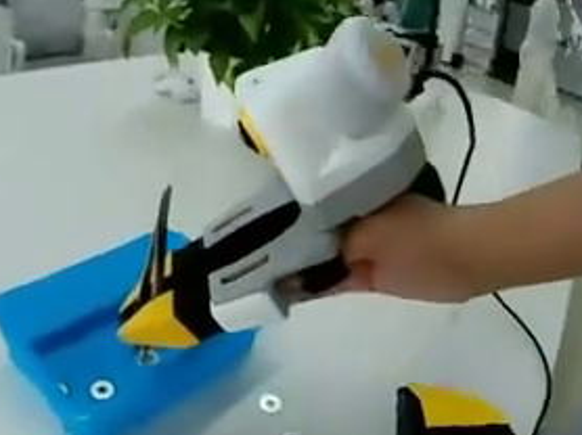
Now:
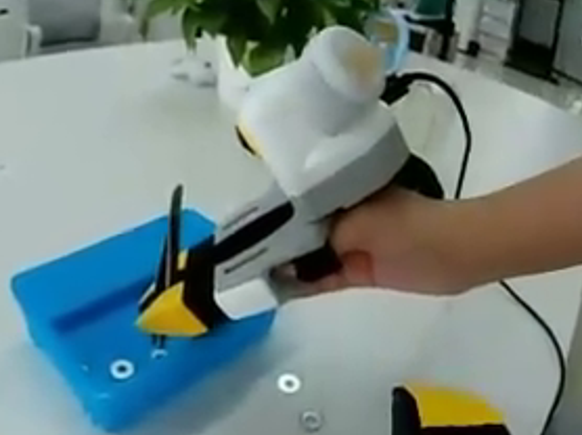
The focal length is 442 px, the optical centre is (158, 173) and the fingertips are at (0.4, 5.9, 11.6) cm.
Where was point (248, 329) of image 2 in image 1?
[232, 346]
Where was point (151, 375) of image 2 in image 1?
[132, 395]
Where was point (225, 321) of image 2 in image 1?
[218, 332]
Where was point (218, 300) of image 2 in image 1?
[214, 312]
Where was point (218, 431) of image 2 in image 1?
out of view
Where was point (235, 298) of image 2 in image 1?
[233, 311]
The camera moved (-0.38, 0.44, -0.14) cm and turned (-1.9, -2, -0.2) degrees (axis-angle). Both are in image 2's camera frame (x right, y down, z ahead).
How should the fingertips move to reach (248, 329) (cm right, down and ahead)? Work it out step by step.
Same point in image 1: (232, 346)
Lens distortion: too large to triangulate
Depth by eye ≈ 29.7 cm
Right of the camera ≈ 6.4 cm
Down from the camera ≈ 11.2 cm
From the fingertips = (right, down, depth) − fingertips = (6.4, 11.2, 29.7) − (0.4, 5.9, 11.6) = (6.0, 5.3, 18.1) cm
Between the fingers? no
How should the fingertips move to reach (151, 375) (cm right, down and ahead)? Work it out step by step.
Same point in image 1: (132, 395)
Lens distortion: too large to triangulate
Depth by eye ≈ 23.7 cm
Right of the camera ≈ -0.4 cm
Down from the camera ≈ 11.7 cm
From the fingertips = (right, down, depth) − fingertips = (-0.4, 11.7, 23.7) − (0.4, 5.9, 11.6) = (-0.8, 5.8, 12.1) cm
Between the fingers? no
